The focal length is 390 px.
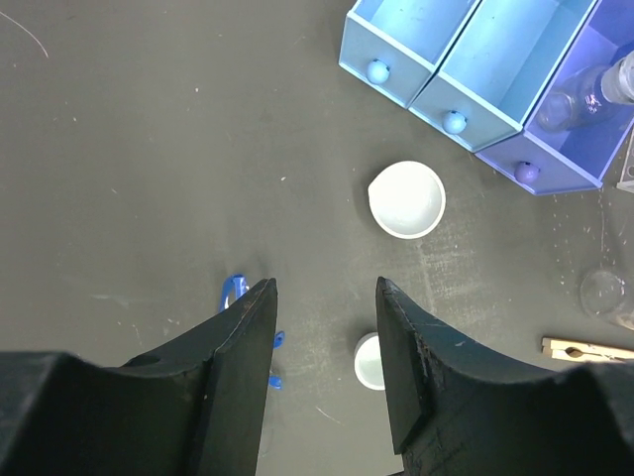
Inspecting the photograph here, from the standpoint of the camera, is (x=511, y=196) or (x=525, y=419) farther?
(x=511, y=196)

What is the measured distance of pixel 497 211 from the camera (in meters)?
0.360

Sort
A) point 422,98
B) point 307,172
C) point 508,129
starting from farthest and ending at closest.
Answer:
point 307,172
point 422,98
point 508,129

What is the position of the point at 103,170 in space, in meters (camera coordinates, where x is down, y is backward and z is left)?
(-0.059, -0.329, 0.187)

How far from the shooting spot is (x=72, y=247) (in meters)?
0.327

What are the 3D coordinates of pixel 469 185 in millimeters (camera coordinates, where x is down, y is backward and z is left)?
(-49, -357, -136)

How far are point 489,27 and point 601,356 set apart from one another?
323mm

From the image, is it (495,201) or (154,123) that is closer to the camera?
(154,123)

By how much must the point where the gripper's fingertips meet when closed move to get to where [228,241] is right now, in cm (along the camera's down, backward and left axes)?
(-1.7, -18.9, 8.3)

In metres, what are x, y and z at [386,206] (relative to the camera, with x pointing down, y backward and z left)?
(-0.027, -0.334, -0.056)

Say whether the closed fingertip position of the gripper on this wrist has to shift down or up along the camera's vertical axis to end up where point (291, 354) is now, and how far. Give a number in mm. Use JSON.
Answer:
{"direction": "down", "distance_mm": 84}

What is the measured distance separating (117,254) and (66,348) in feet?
0.298

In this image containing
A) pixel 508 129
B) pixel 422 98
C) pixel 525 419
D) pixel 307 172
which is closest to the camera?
pixel 525 419

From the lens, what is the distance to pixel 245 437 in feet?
0.316

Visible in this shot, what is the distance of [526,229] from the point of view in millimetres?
362

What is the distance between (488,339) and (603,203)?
0.567 ft

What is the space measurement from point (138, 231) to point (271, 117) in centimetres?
15.2

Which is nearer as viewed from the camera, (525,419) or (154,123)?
(525,419)

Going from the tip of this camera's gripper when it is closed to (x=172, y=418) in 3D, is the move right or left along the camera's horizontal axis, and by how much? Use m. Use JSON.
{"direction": "left", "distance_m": 0.022}

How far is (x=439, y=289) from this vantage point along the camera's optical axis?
35.5 centimetres

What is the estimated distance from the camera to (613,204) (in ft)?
1.214

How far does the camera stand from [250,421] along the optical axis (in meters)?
0.101

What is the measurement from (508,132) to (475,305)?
0.519 feet

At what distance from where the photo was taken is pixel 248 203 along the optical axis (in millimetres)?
339

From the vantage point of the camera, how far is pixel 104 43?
1.077ft

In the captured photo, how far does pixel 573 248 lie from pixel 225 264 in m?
0.326

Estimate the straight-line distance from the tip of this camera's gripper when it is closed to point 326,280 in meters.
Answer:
0.197
